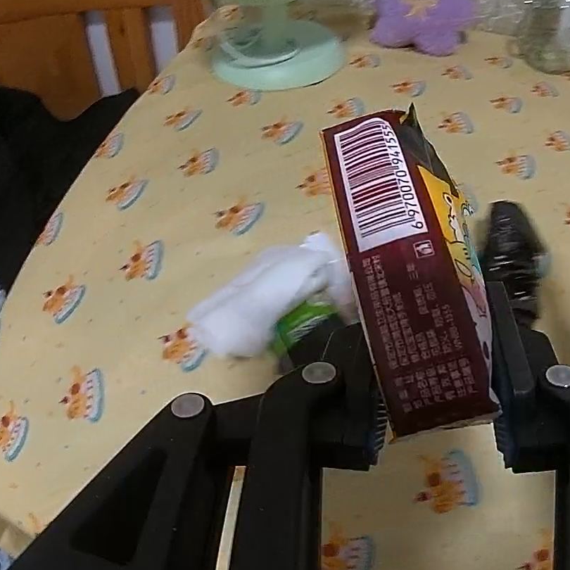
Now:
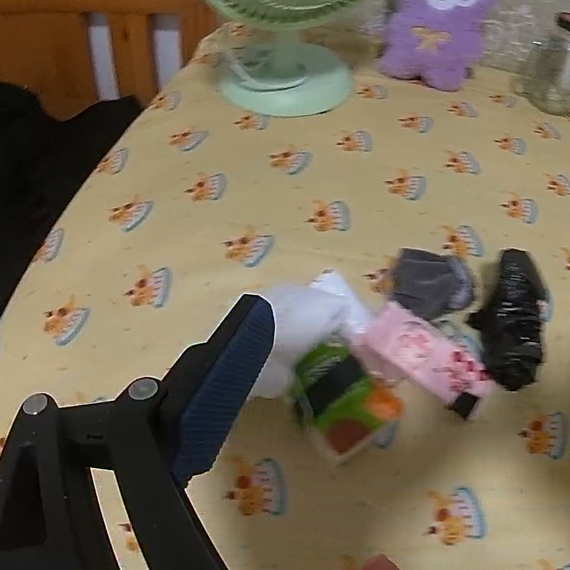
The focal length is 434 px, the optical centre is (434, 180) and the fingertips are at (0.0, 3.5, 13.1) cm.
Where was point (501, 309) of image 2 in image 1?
[494, 264]
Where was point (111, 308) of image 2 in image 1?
[107, 284]
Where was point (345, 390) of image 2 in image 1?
[328, 349]
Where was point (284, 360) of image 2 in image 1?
[262, 320]
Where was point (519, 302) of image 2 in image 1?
[512, 255]
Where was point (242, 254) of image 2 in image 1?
[233, 223]
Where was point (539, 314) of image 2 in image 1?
[535, 268]
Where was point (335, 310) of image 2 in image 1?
[315, 269]
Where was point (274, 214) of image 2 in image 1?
[265, 182]
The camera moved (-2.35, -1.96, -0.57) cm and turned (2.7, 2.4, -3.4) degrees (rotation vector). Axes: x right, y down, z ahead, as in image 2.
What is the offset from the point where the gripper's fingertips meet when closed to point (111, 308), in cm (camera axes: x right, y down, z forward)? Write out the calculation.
Match in image 1: (107, 284)
Lens distortion: too large to triangulate
Depth by eye ~ 23.6 cm
Right of the camera ~ -23.1 cm
Down from the camera ~ 9.2 cm
From the fingertips = (right, down, depth) - fingertips = (-23.1, 9.2, 23.6) - (0.0, 3.5, 13.1) = (-23.1, 5.7, 10.5) cm
Between the fingers? no
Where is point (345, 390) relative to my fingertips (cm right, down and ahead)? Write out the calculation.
Match in image 1: (328, 349)
Lens distortion: large, but it mostly cancels out here
Without the rotation = (328, 349) rotated by (-2.7, -2.4, 3.4) degrees = (295, 368)
Disparity in x = 295 - 345 = -50 px
Pixels from centre = 295 - 434 = -139 px
Depth = (focal length * move right - pixels from centre * move ahead) / disparity = (434 * (-2.35) - (-139) * (-0.57)) / (-50) = (-1019.9 - 79.23) / (-50) = -1099.13 / (-50) = 22.0 cm
Right of the camera ~ -5.1 cm
Down from the camera ~ 11.9 cm
From the fingertips = (right, down, depth) - fingertips = (-5.1, 11.9, 22.0) - (0.0, 3.5, 13.1) = (-5.1, 8.4, 8.9) cm
Between the fingers? no
